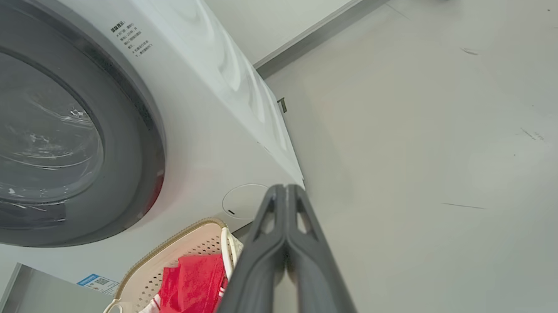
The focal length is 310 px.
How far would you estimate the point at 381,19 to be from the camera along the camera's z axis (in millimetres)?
1001

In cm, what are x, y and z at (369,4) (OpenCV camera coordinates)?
(30.7, -51.9, 110.8)

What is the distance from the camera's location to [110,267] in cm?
67.6

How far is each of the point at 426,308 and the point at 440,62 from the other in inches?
21.99

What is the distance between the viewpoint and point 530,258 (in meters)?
0.394

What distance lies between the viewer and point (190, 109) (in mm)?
486

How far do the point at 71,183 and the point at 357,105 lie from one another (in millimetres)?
653

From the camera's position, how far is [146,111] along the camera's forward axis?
42.9 cm

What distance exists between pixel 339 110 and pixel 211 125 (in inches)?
16.44

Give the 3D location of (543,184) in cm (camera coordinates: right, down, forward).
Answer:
(38.7, 4.0, 44.8)

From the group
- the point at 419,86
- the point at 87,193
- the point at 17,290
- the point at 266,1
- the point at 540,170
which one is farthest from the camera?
the point at 17,290

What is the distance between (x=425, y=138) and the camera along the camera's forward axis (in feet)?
2.028

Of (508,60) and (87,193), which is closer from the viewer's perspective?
(87,193)

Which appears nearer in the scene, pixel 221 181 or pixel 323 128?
pixel 221 181

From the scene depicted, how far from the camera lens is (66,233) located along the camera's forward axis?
542mm

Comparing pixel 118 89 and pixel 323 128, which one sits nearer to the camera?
pixel 118 89

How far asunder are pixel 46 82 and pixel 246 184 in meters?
0.354

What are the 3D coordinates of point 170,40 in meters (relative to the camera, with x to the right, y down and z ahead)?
(-0.146, -0.156, 0.430)

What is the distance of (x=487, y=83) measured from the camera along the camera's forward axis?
623 millimetres

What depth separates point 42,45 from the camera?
0.365m

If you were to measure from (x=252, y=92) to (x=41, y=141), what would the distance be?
43.2cm

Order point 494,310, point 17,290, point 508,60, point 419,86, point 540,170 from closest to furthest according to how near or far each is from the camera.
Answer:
point 494,310
point 540,170
point 508,60
point 419,86
point 17,290

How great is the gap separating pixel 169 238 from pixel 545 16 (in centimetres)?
91.1
